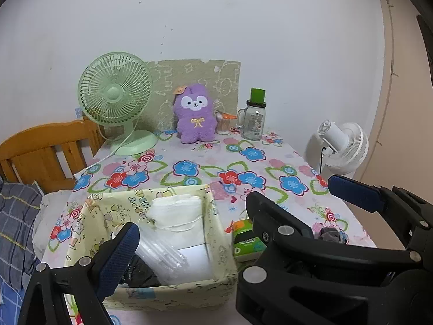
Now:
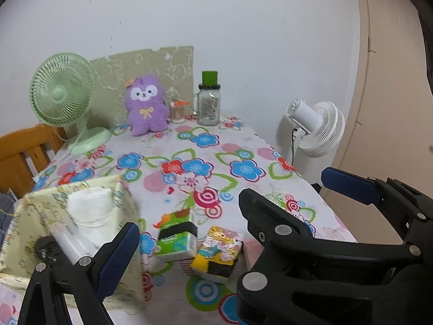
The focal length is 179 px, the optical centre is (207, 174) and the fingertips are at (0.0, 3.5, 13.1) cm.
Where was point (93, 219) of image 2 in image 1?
[179, 225]
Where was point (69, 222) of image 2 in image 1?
[144, 226]
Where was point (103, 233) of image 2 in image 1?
[186, 237]
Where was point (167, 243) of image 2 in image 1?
[246, 245]
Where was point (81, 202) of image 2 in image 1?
[169, 208]
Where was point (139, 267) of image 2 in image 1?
[228, 269]
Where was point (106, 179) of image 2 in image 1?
[193, 188]
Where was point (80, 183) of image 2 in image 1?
[165, 189]
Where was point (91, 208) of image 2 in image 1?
[180, 214]
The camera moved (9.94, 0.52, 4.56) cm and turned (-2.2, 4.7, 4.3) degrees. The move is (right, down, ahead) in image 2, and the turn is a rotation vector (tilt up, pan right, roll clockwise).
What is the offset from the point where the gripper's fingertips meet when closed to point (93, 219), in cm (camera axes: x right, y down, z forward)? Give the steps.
Match in image 1: (179, 225)
Lens distortion: too large to triangulate
Estimated depth: about 20.2 cm
Right of the camera: about -15.4 cm
Down from the camera: about 6.1 cm
From the fingertips = (right, down, depth) - fingertips = (-15.4, 6.1, 20.2) - (0.0, 3.5, 13.1) = (-15.4, 2.6, 7.1) cm
Between the fingers? no
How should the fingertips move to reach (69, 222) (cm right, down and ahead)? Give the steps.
Match in image 1: (144, 226)
Lens distortion: too large to triangulate
Estimated depth: about 21.2 cm
Right of the camera: about -21.7 cm
Down from the camera: about 7.5 cm
From the fingertips = (right, down, depth) - fingertips = (-21.7, 7.5, 21.2) - (0.0, 3.5, 13.1) = (-21.7, 4.0, 8.1) cm
Between the fingers? no
